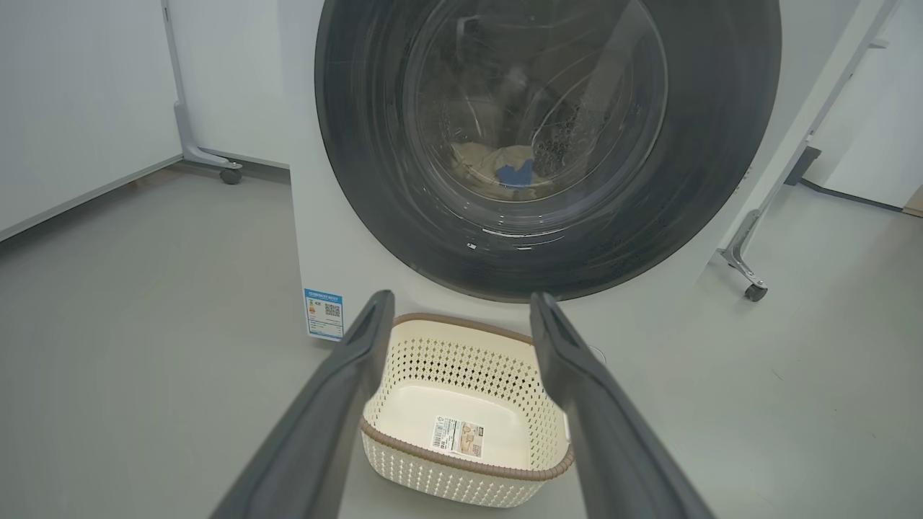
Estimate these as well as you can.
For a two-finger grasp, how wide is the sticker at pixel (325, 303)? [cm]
Looks like 6.4 cm.
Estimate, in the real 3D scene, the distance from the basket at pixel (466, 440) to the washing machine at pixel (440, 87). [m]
My estimate is 0.510 m.
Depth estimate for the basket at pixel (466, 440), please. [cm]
Maybe 54.6 cm.
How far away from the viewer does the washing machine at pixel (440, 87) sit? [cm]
Estimated at 43.3 cm.
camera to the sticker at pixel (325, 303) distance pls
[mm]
Its depth is about 600 mm.
